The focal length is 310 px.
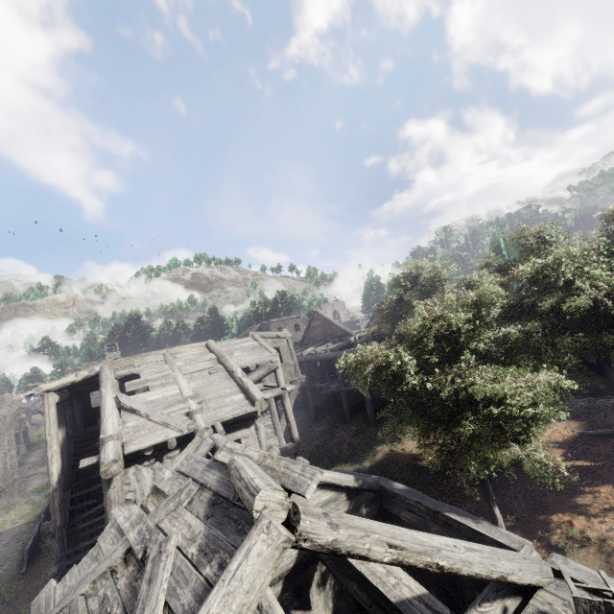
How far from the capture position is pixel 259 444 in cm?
1152

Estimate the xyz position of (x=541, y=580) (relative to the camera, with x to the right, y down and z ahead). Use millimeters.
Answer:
(3853, 4499, 5043)

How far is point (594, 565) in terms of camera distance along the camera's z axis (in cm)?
786

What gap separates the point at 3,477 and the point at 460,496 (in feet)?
147

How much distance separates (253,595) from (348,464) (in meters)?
15.8

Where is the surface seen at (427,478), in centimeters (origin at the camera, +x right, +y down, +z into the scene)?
(557, 792, 1420)

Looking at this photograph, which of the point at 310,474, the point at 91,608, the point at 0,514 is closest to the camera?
the point at 310,474

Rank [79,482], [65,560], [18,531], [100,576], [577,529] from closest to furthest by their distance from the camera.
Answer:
1. [100,576]
2. [577,529]
3. [65,560]
4. [79,482]
5. [18,531]

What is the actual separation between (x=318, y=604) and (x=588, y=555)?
23.7ft

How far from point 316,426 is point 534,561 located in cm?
1950

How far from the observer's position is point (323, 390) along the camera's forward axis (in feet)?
78.4

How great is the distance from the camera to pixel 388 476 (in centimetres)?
1525

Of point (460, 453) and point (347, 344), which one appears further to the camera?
point (347, 344)

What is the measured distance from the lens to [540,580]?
16.5 feet

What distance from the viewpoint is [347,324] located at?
5553 cm

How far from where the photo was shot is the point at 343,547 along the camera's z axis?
3553 mm

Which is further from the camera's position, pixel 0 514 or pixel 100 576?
pixel 0 514

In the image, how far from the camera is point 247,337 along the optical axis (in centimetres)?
1706

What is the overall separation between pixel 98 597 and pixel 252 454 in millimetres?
2875

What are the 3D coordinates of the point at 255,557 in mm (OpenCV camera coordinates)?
(-516, 2520, 3084)

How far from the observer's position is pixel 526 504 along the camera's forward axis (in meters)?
10.2

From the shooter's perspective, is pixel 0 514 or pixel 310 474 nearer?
pixel 310 474

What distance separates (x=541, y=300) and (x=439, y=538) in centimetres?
789
